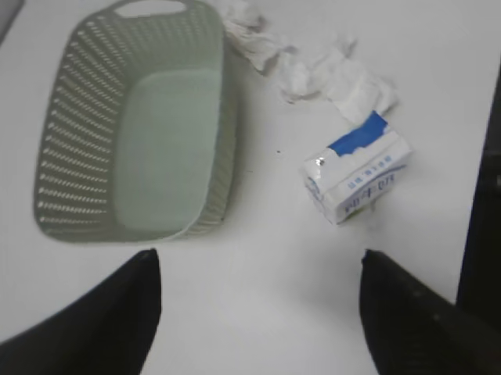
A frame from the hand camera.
forward distance from the gripper tips along the gripper's axis to the basket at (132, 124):
30.7 centimetres
distance, fingertips to the milk:
15.0 centimetres
the basket side-to-side offset from the gripper axis:
left 13.4 centimetres
